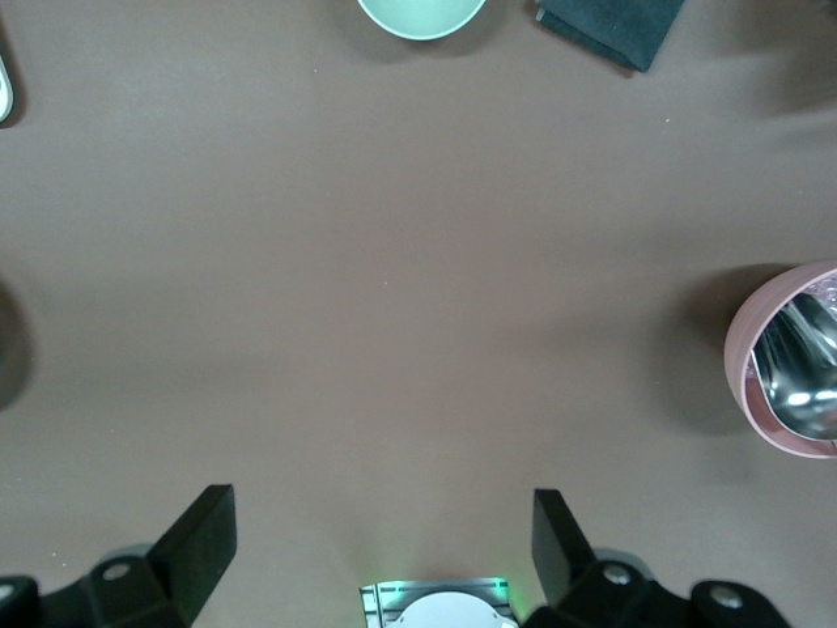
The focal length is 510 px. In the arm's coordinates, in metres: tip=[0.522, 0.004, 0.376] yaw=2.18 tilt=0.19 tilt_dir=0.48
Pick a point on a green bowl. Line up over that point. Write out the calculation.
Green bowl: at (413, 20)
Going straight down, the gripper lands at: (416, 262)
Offset right in the image ≈ 0.003 m
Offset up in the image ≈ 0.219 m
Image right, in the arm's axes = (cos(yaw), sin(yaw)) = (cos(2.18), sin(2.18)) = (-0.572, 0.820)
Image up, in the arm's axes = (-sin(yaw), cos(yaw)) = (-0.820, -0.572)
Move = offset right * image right + offset up * image up = 0.003 * (-0.572, 0.820) + 0.219 * (-0.820, -0.572) = (-0.181, -0.123) m
Target = tip + move = (0.522, 0.004) + (-0.181, -0.123) = (0.341, -0.119) m
Length of the move = sqrt((-0.181)^2 + (-0.123)^2) = 0.219 m
Already lined up (within 0.02 m)? 0.219 >= 0.02, so no
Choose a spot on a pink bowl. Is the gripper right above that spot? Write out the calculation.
Pink bowl: at (768, 300)
Going straight down, the gripper lands at: (416, 262)
Offset right in the image ≈ 0.325 m
Offset up in the image ≈ -0.024 m
Image right, in the arm's axes = (cos(yaw), sin(yaw)) = (cos(2.18), sin(2.18)) = (-0.572, 0.820)
Image up, in the arm's axes = (-sin(yaw), cos(yaw)) = (-0.820, -0.572)
Move = offset right * image right + offset up * image up = 0.325 * (-0.572, 0.820) + (-0.024) * (-0.820, -0.572) = (-0.166, 0.280) m
Target = tip + move = (0.522, 0.004) + (-0.166, 0.280) = (0.356, 0.284) m
Length of the move = sqrt((-0.166)^2 + 0.280^2) = 0.326 m
Lined up (within 0.02 m)? 0.326 >= 0.02, so no
